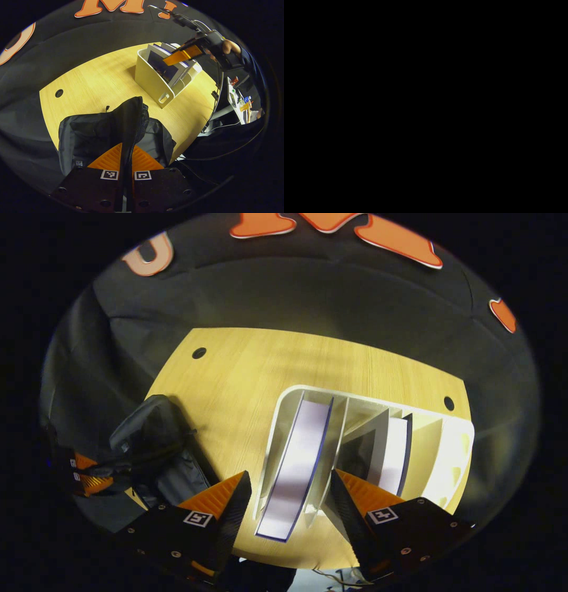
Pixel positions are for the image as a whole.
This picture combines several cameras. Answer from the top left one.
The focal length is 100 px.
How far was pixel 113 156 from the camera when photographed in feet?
0.308

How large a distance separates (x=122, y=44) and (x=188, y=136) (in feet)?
2.543

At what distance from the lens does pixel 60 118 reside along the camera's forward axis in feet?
1.092

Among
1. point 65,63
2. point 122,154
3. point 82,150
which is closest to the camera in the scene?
point 122,154

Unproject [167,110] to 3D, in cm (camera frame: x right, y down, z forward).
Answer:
(12.9, 2.0, 45.8)

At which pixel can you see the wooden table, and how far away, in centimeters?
(90, 80), 44.6 centimeters

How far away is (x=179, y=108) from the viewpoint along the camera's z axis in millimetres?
477

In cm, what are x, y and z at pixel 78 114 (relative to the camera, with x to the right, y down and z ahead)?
(-28.9, 3.9, 36.3)

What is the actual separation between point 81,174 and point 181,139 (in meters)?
0.453

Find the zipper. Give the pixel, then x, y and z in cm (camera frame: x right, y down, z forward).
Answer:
(138, 130), at (-0.5, 3.8, 12.8)

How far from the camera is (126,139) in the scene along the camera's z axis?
12.5 cm

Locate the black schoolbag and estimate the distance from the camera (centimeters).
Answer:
(102,136), 30.5 centimeters

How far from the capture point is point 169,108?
0.464m

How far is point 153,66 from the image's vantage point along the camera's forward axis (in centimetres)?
35.1

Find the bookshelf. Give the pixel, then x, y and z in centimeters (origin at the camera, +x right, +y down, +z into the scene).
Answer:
(152, 83), at (4.7, -10.9, 37.9)

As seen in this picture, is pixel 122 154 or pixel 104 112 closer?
pixel 122 154

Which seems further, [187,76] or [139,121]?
[187,76]

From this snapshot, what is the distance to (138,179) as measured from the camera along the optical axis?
0.056 m

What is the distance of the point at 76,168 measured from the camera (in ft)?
0.169

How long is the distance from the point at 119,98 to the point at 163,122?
244 millimetres

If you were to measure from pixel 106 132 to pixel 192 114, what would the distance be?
0.453 meters
